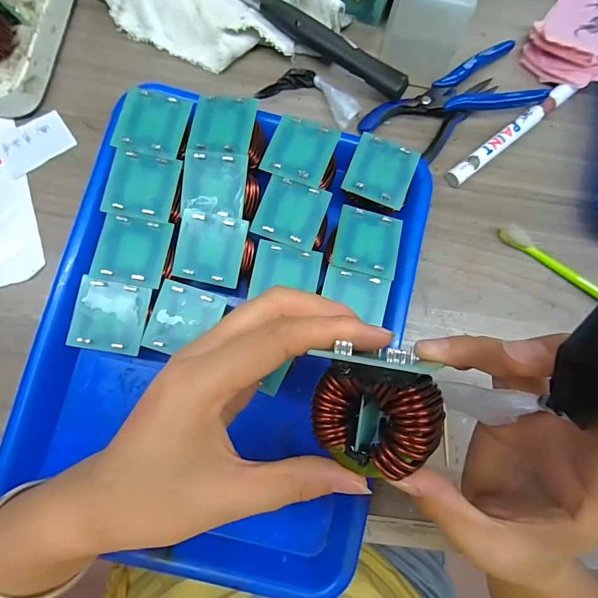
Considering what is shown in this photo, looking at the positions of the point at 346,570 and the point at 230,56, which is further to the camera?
the point at 230,56

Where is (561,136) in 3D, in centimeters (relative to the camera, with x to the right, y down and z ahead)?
(23.8, -14.7, 33.2)

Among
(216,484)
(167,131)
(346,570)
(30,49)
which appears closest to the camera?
(216,484)

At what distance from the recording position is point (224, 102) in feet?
0.900

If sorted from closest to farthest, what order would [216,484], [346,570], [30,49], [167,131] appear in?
[216,484]
[346,570]
[167,131]
[30,49]

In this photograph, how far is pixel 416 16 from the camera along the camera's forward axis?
0.880ft

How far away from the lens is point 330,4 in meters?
0.309

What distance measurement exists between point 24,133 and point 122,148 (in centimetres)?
11.8

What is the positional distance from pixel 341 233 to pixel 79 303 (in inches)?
7.06

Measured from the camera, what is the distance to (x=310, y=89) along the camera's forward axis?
1.090 feet

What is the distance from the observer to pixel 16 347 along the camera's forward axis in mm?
295

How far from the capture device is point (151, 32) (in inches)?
12.87

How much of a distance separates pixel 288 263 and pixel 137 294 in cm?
10.2

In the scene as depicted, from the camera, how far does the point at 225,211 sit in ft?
0.863

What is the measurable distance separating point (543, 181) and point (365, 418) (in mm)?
303

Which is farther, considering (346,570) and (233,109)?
(233,109)

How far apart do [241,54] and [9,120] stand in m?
0.198

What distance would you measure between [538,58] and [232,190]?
301mm

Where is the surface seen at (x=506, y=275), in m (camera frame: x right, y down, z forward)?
(0.173, -0.020, 0.306)

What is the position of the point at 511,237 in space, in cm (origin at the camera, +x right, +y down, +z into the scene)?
(17.5, -5.1, 30.2)

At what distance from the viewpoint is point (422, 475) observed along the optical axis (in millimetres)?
136

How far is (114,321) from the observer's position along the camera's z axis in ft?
0.829
